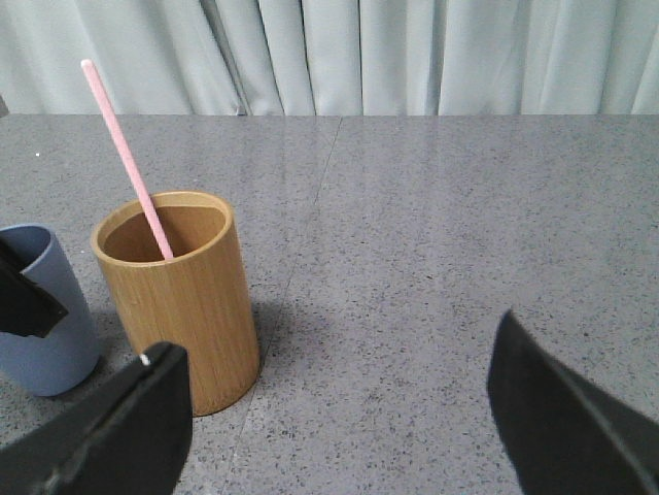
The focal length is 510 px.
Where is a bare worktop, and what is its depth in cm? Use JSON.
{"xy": [462, 228], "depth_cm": 50.4}
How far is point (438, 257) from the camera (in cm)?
46.8
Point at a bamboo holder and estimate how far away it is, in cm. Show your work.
Pixel: (185, 300)
Edges: (124, 326), (245, 278)
Size in pixels = sqrt((245 - 124)^2 + (326 - 278)^2) = 130 px
Real size ≈ 7.7 cm
Depth = focal length * real size / size in pixels = 510 * 7.7 / 130 = 30.2 cm
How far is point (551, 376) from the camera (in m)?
0.091
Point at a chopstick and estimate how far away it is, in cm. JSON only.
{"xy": [126, 158], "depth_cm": 31.7}
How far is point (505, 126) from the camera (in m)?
0.689
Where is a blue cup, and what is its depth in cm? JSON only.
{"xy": [54, 361], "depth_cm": 33.9}
